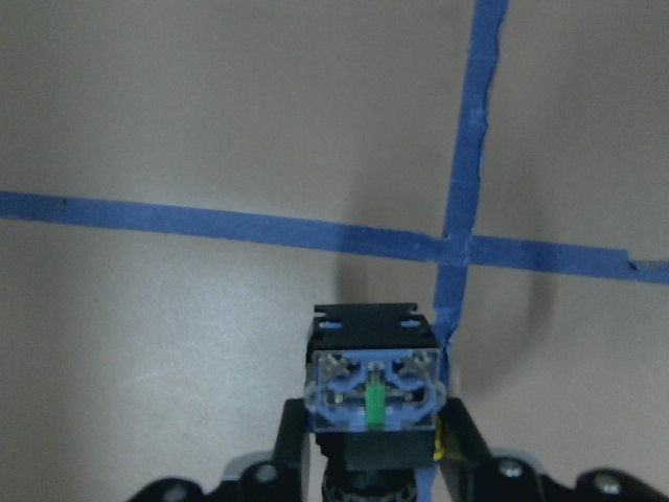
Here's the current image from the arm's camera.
> Work out how far the button at [373, 389] is from the camera's viewpoint. Tell me briefly.
Approximately 13.6 centimeters.
> how far apart the tape cross at [457, 251] and the spot at pixel [83, 465]
Tell me briefly.
Just about 16.8 centimeters.
> Now find how far the spot at pixel [8, 134] is from the button at [373, 389]. Tell me briefly.
15.3 centimeters
